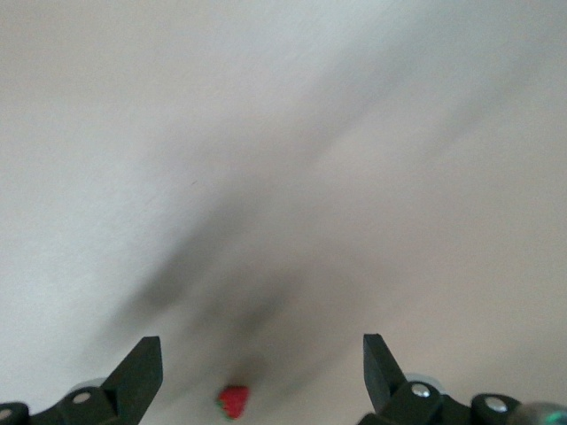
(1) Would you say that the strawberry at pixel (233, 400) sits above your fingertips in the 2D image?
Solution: No.
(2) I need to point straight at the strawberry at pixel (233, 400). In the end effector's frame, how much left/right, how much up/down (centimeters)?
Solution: Shift 4.4 centimeters left and 16.5 centimeters down.
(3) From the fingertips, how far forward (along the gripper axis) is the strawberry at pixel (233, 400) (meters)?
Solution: The strawberry at pixel (233, 400): 0.188 meters.
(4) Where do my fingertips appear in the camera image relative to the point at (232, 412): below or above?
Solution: In the camera image, the fingertips are above the point at (232, 412).
